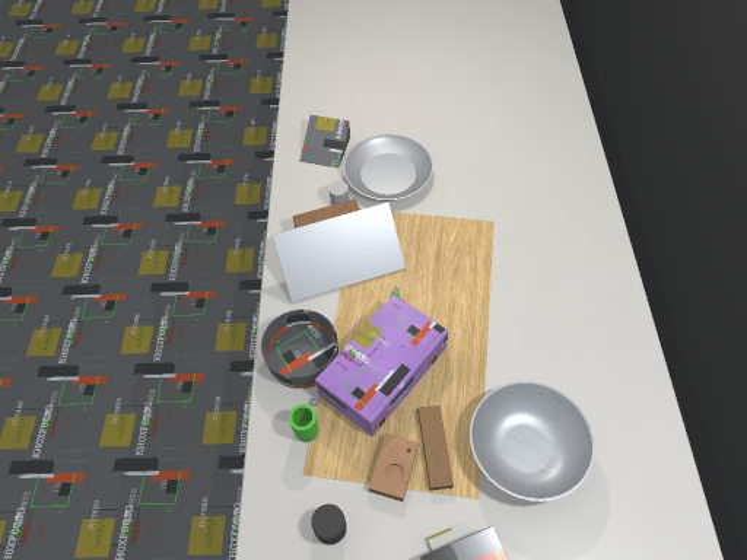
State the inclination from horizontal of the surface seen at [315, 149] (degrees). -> Around 27°.
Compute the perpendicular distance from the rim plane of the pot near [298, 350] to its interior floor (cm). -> Around 4 cm.
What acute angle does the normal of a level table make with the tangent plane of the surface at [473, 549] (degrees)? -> Around 81°.
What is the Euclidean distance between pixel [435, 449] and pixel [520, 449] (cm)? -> Around 11 cm.
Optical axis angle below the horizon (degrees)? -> Around 57°.
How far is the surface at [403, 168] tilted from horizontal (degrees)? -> Around 0°.
